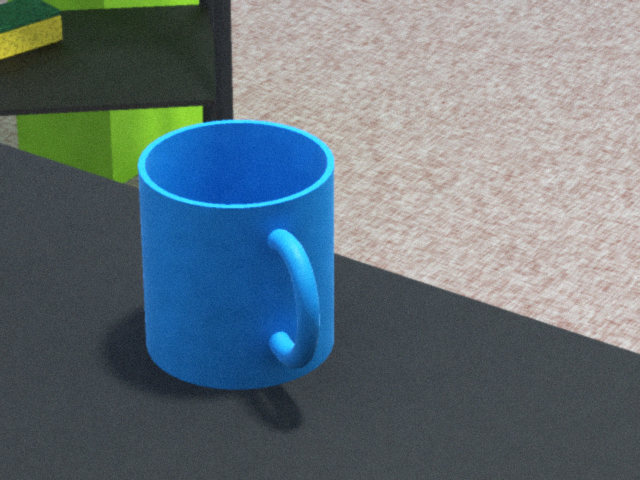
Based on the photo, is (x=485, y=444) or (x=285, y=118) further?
(x=285, y=118)

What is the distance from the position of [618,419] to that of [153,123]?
1.72 m

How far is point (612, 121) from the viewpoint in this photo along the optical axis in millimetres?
2797

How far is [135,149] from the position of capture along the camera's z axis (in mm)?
2642

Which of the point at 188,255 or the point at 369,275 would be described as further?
the point at 369,275

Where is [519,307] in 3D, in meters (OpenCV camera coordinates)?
(0.217, 0.073, 2.388)

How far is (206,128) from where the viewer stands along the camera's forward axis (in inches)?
40.69

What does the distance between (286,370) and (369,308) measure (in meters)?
0.08

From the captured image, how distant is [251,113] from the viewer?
2.82 meters

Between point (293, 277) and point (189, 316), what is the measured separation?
65 mm

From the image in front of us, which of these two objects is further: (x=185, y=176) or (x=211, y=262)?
(x=185, y=176)

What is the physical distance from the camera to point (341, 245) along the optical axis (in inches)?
98.87

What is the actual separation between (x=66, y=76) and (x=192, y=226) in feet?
4.28

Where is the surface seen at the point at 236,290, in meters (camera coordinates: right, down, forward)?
(-0.037, 0.023, 0.980)

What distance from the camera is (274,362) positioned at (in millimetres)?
1002

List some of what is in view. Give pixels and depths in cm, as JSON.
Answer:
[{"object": "mug", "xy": [238, 258], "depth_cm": 97.2}]

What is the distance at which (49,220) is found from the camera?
1149mm

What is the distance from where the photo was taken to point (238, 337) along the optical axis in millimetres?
992
